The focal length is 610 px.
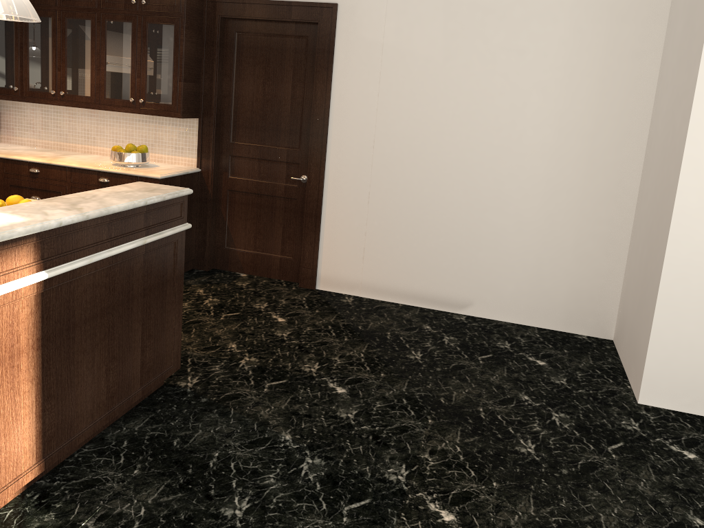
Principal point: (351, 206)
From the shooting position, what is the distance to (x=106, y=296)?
8.62 ft

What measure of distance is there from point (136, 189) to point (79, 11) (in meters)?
2.81

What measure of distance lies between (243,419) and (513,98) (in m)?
2.94

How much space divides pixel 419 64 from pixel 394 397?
8.21 feet

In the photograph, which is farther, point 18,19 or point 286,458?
point 286,458

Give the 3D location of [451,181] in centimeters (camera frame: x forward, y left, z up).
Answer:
(471, -77, 20)

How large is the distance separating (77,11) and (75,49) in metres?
0.31

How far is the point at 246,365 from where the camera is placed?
363 cm

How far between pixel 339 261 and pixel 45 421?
294 centimetres

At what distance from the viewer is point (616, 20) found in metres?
4.23

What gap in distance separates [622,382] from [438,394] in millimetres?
1277

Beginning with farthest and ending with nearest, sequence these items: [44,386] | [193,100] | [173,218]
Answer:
[193,100] → [173,218] → [44,386]

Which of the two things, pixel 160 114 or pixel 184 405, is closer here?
pixel 184 405

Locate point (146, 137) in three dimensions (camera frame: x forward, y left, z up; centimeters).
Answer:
(537, 182, 61)

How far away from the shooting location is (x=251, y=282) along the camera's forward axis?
519cm

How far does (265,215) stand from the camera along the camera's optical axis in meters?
5.28

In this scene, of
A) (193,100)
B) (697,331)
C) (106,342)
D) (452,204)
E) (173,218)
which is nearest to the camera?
(106,342)

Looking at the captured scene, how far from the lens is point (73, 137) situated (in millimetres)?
5574

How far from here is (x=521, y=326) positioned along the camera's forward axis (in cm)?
468

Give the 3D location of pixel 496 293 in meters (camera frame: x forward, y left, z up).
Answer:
(4.75, -1.13, -0.68)

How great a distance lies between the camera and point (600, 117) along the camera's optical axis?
14.3 feet

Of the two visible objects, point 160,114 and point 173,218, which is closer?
point 173,218

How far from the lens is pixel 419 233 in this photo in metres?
4.84
